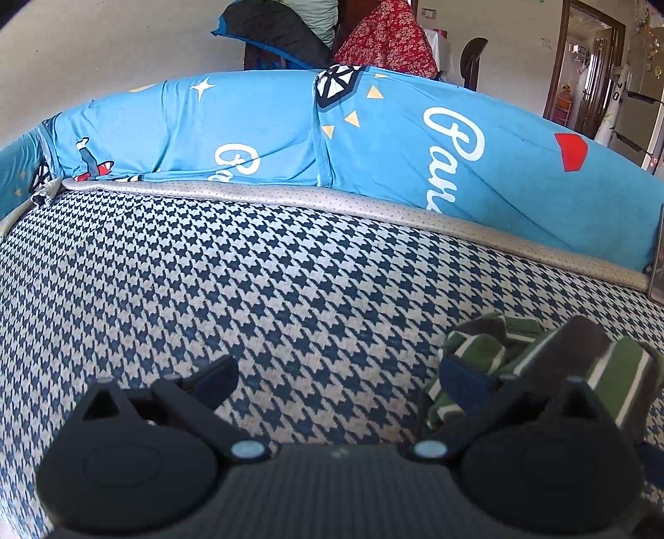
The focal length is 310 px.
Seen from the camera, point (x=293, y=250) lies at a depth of 13.1 inches.
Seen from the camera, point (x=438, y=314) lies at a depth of 11.0 inches.
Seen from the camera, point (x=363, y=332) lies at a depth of 10.5 inches.
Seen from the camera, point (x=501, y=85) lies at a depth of 107.3 inches.
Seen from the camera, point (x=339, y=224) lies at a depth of 14.6 inches.
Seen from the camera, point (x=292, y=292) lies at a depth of 11.5 inches.
